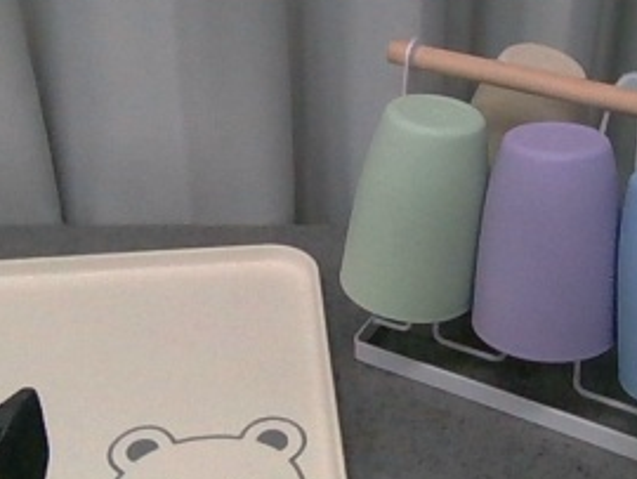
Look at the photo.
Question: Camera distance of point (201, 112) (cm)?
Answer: 65.0 centimeters, roughly.

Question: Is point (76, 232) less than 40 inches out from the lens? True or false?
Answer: true

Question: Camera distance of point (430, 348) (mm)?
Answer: Its depth is about 556 millimeters.

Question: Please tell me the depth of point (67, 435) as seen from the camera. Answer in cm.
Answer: 51.7 centimeters from the camera.

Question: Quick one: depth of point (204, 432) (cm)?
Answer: 51.4 centimeters, roughly.

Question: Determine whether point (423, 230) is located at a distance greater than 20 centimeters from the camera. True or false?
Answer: true

